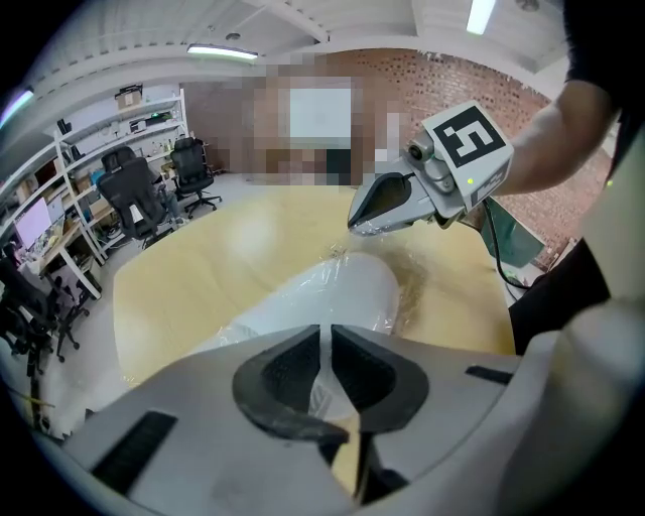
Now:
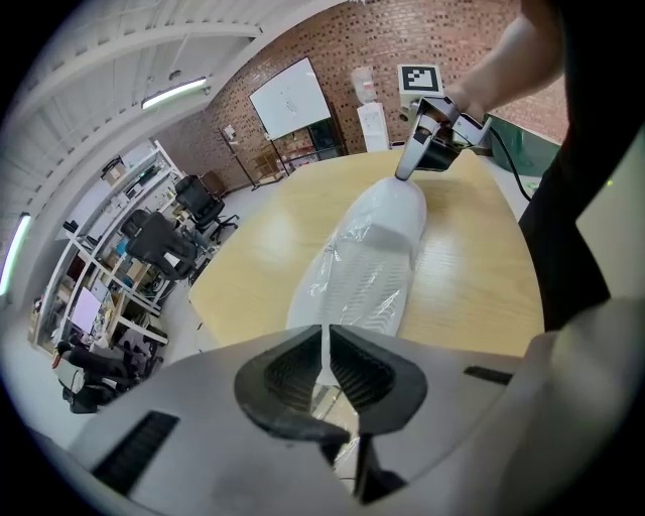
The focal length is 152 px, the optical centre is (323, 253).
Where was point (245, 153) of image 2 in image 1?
[256, 143]
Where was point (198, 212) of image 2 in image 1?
[184, 177]
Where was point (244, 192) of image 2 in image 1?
[237, 179]
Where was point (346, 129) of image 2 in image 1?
[357, 163]
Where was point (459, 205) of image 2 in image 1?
[459, 298]
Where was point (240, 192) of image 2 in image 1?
[233, 177]
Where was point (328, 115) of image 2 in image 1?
[348, 144]
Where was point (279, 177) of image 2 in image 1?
[277, 180]
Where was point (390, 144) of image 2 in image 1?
hidden
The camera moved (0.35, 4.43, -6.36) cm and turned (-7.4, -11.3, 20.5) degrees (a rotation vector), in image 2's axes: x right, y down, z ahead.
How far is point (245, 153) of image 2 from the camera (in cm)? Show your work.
In image 1: (256, 143)
Lens distortion: too large to triangulate
Depth by eye ≈ 304.3 cm
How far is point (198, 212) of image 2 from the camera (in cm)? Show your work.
In image 1: (184, 177)
Lens distortion: too large to triangulate
Depth by eye ≈ 209.6 cm
